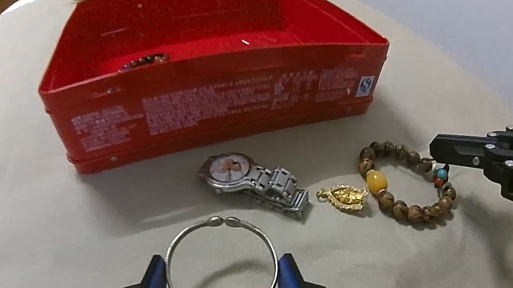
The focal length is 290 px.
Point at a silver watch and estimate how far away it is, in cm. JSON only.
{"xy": [269, 188], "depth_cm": 15.9}
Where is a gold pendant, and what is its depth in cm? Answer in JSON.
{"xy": [343, 196], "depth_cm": 16.5}
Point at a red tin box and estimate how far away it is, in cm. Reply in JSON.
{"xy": [259, 55], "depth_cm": 15.4}
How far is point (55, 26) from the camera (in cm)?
39.2
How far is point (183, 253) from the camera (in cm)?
14.8
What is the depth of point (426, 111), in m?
0.232
